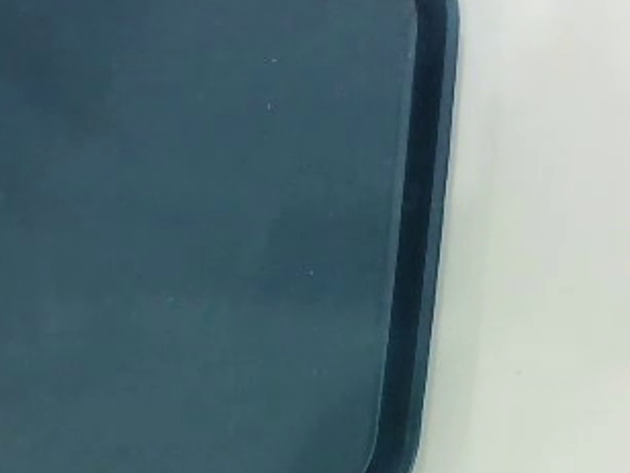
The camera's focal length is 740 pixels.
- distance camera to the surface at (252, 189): 11.0 in
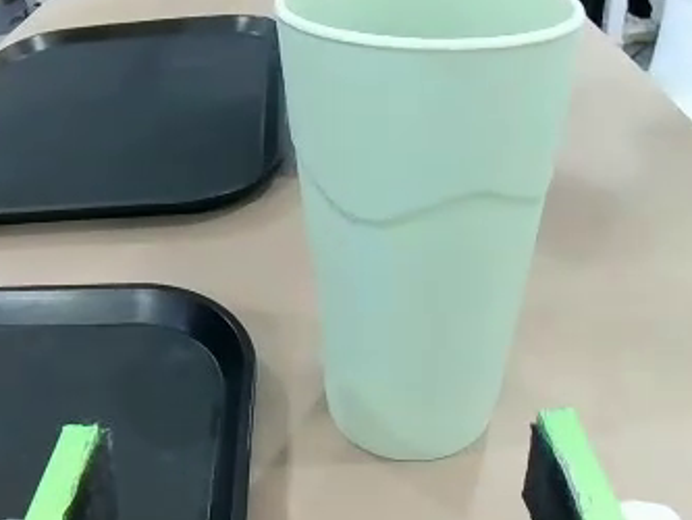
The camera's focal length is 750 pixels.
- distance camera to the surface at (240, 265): 14.3 in
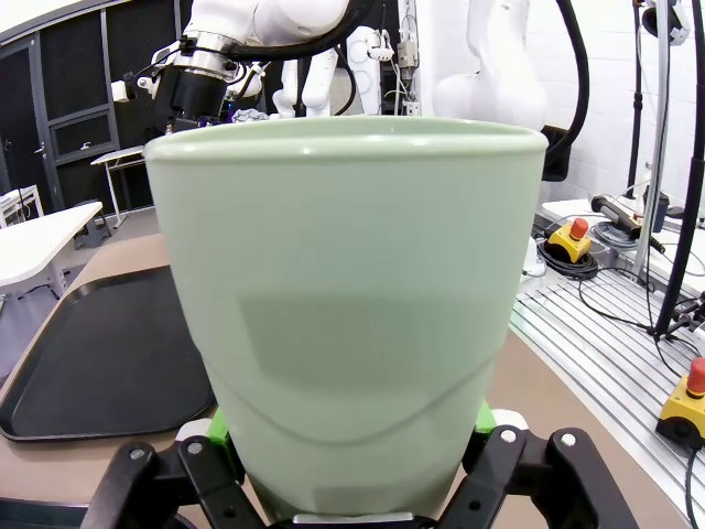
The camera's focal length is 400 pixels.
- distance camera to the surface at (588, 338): 23.2 in
